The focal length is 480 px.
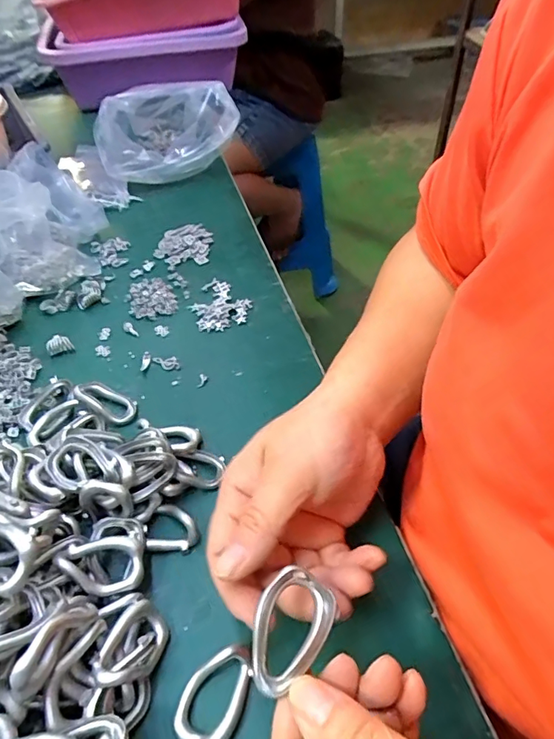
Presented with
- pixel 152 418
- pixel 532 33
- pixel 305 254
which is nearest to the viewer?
pixel 532 33

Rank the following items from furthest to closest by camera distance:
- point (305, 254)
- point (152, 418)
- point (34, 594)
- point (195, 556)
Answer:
1. point (305, 254)
2. point (152, 418)
3. point (195, 556)
4. point (34, 594)

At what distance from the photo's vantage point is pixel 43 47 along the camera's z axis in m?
0.659

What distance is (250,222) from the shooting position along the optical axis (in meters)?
0.522

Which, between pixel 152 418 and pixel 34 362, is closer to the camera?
pixel 152 418

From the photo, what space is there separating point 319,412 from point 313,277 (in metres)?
1.221

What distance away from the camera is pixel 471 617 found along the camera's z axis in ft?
0.792

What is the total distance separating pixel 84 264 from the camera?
47.6 centimetres

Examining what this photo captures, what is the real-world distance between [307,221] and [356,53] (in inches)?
39.04

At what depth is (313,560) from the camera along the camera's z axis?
0.246m

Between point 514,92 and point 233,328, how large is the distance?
10.55 inches

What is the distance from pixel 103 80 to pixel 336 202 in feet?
3.965

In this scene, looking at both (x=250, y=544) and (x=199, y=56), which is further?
(x=199, y=56)

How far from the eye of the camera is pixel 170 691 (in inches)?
9.53

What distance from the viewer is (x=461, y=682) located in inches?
9.39

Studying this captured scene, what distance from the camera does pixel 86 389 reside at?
361 millimetres

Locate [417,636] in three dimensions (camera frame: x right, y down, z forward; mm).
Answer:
(73, 139, 253)

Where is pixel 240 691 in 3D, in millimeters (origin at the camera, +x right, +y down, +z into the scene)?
(-18, 158, 238)

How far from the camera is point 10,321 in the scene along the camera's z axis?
16.73 inches

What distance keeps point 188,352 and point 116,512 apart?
0.151 meters

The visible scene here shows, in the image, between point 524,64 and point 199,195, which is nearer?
point 524,64

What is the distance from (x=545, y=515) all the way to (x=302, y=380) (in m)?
0.216

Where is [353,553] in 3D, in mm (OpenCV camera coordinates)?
(38, 90, 238)
